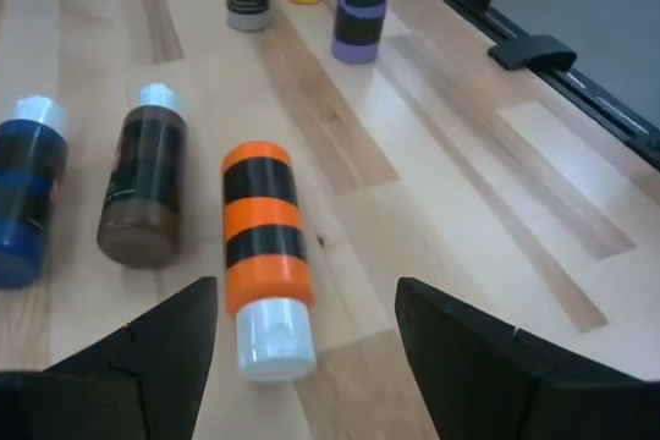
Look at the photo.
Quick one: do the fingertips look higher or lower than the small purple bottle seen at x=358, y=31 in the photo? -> In the photo, the fingertips appear lower than the small purple bottle seen at x=358, y=31.
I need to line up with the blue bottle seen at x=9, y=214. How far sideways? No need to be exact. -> The side offset from the fingertips to the blue bottle seen at x=9, y=214 works out to 0.12 m left.
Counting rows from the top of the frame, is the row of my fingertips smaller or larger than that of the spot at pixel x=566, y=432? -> The row number is smaller for the fingertips.
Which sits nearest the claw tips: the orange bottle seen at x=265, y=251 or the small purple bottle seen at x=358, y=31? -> Among the orange bottle seen at x=265, y=251 and the small purple bottle seen at x=358, y=31, the end effector's fingertips are closer to the orange bottle.
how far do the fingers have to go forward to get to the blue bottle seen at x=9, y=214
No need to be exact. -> Projected onto the approach axis, the distance from the fingertips to the blue bottle seen at x=9, y=214 comes to 0.05 m.
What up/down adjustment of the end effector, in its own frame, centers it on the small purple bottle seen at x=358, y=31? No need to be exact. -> The TCP, moving up or down in the gripper frame to center on the small purple bottle seen at x=358, y=31, needs to go 0.09 m up.
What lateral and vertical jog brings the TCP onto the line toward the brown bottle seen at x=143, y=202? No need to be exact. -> Along its own axes, the gripper should go toward the brown bottle seen at x=143, y=202 by 0.06 m left and 0.01 m up.
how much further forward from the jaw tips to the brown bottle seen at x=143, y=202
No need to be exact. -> In the pointing direction, the distance still to close between the jaws and the brown bottle seen at x=143, y=202 is 0.06 m.
